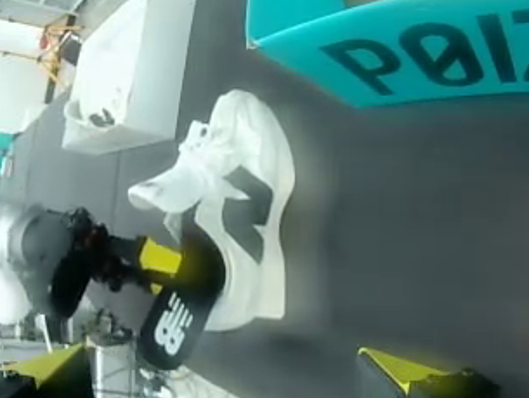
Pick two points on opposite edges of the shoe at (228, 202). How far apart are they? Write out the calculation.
Real size ≈ 22.2 cm
Endpoints: (187, 132), (284, 297)
Apparent size = √((284 − 187)² + (297 − 132)²) = 191 px
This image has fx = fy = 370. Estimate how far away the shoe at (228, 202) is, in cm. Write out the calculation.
Distance from the camera = focal length × real size / apparent size = 370 × 22.2 / 191 = 43.0 cm
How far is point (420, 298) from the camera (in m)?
0.297
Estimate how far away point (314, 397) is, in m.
0.374
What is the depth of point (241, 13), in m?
0.508
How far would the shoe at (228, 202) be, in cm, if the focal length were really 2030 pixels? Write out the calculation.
Distance from the camera = focal length × real size / apparent size = 2030 × 22.2 / 191 = 235.9 cm
